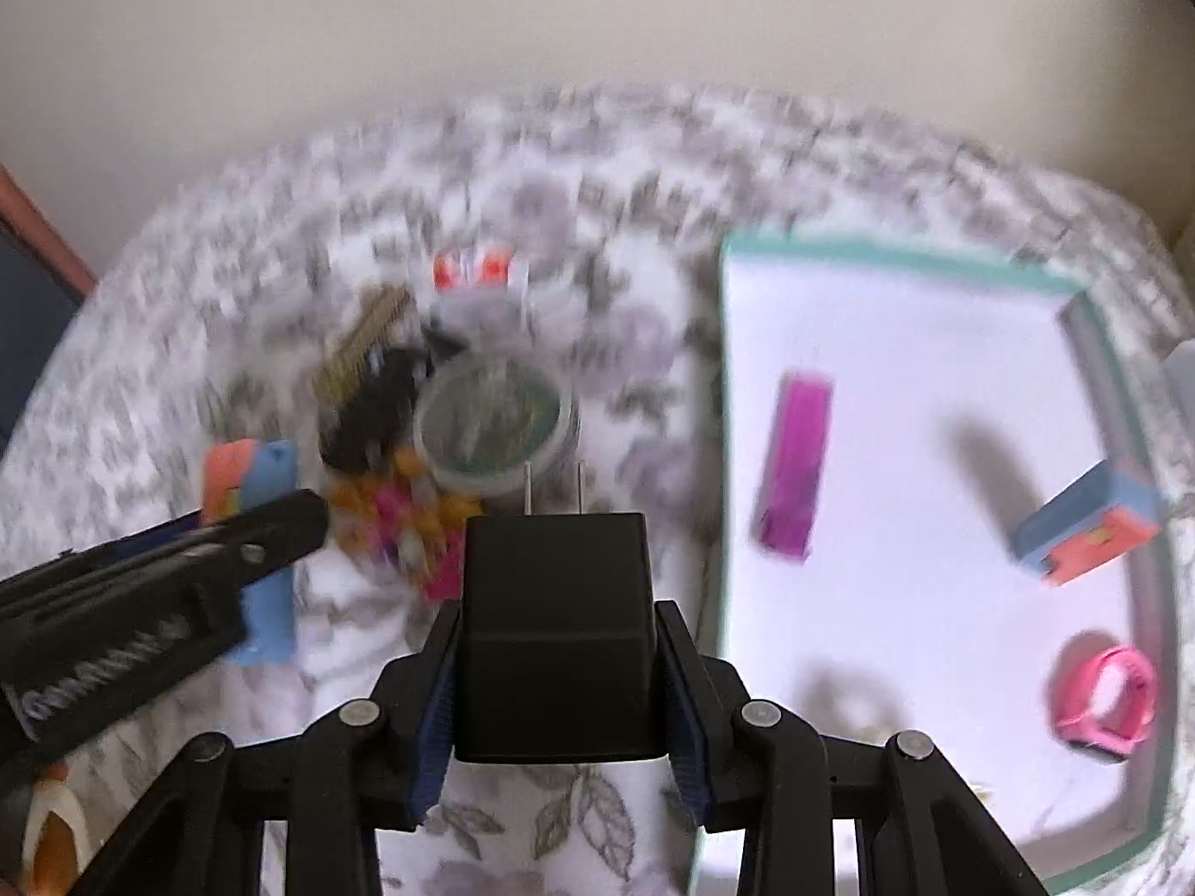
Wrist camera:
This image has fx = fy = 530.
Prompt: On a slide of this picture viewed from its printed side, which way from the black plug adapter is the purple lighter, right or left?
Response: Right.

Prompt: In the camera image, is it false that the black plug adapter isn't on the purple lighter's right?
Response: No.

Prompt: If objects in the photo were listed from top to bottom, which of the purple lighter or the black plug adapter would come later?
Response: The black plug adapter.

Prompt: A horizontal line sweeps down the photo from the top edge. Which of the purple lighter or the black plug adapter does it touch first?
Response: The purple lighter.

